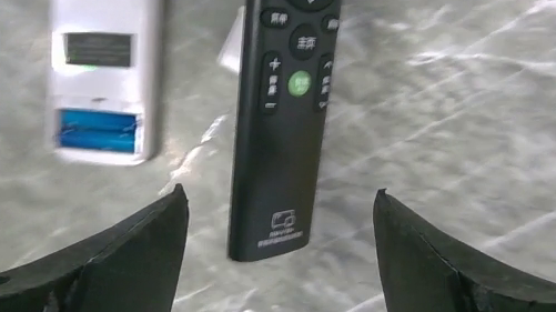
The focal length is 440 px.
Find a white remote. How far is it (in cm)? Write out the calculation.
Position in the image: (104, 48)
Edges: (52, 32), (161, 35)
Apparent span = sqrt((161 - 52)^2 + (35 - 32)^2) = 109 px
True span: about 5.5 cm
Distance = focal length * true span / apparent span = 440 * 5.5 / 109 = 22.2 cm
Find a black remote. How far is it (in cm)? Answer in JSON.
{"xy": [282, 97], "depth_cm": 15.5}
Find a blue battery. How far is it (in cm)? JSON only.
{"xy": [97, 131], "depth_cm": 23.2}
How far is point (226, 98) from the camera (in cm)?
24.2
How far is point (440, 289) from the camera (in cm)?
8.2
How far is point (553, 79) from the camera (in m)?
0.236
